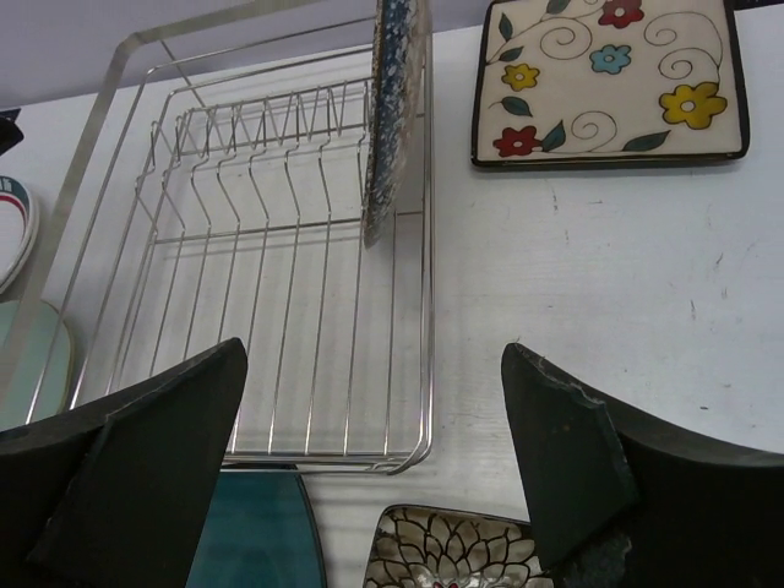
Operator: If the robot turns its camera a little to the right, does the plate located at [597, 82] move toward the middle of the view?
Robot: yes
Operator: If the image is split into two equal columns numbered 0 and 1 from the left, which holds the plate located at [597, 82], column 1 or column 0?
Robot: column 1
